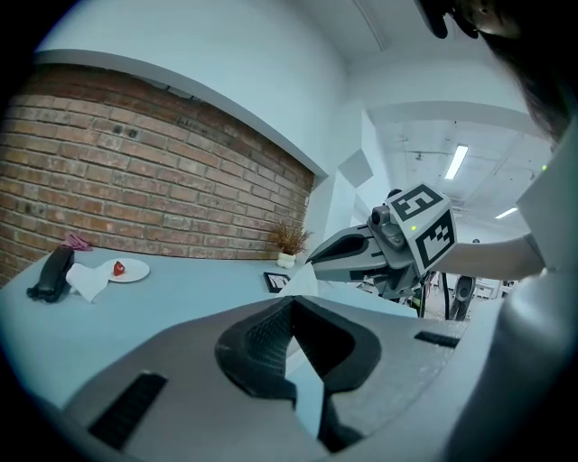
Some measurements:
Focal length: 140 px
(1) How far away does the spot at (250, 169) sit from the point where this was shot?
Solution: 65.6 centimeters.
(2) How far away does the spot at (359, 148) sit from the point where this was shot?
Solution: 77.9 centimeters.
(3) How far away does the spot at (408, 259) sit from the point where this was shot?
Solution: 11.6 centimeters.
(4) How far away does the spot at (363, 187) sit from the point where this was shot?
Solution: 144.8 centimeters.
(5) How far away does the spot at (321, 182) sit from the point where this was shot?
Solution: 96.3 centimeters.
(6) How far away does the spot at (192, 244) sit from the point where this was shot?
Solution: 51.9 centimeters.
